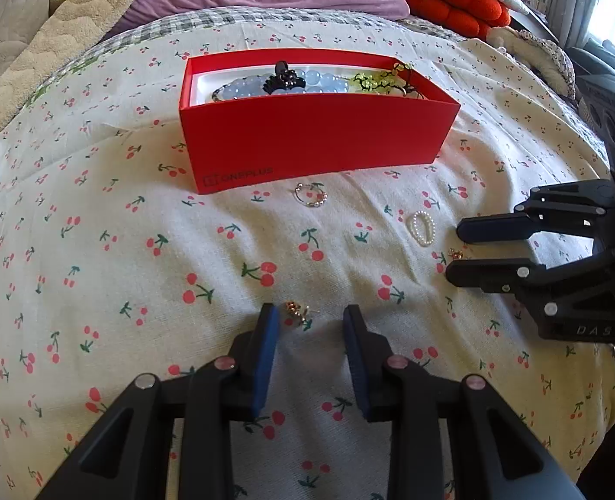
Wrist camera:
the surface at column 300, row 84 distance from viewpoint	143 millimeters.
front-most of the surface at column 161, row 190, the surface at column 283, row 392	The surface at column 283, row 392.
line length the surface at column 291, row 233 to the surface at column 89, row 246	115 millimeters.
more remote of the surface at column 89, row 246 and the surface at column 176, row 432	The surface at column 89, row 246.
the surface at column 230, row 248 distance from lens	125 millimeters.
the surface at column 291, row 233 camera distance	135 millimeters.
the surface at column 161, row 190 ↔ the surface at column 300, row 84 distance	106 millimeters.
